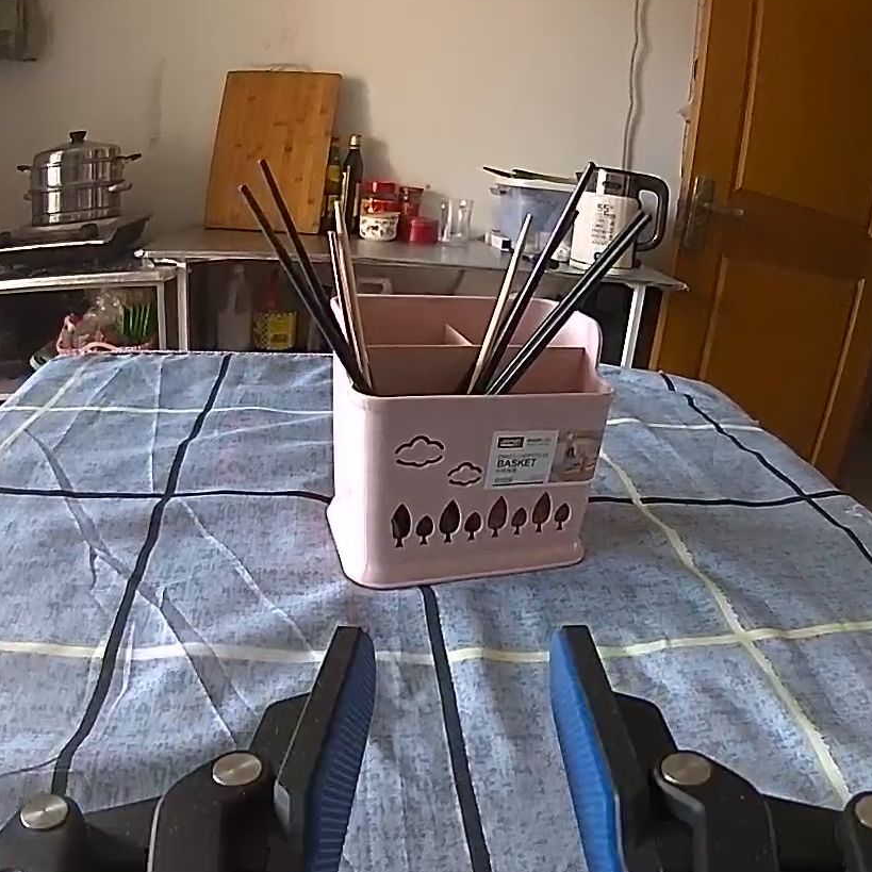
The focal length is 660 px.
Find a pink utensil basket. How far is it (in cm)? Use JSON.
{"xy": [448, 486], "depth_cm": 34.6}
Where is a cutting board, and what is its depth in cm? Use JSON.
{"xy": [276, 116], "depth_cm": 144.5}
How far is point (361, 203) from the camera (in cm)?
157.2
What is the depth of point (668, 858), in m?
0.067
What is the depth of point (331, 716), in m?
0.093
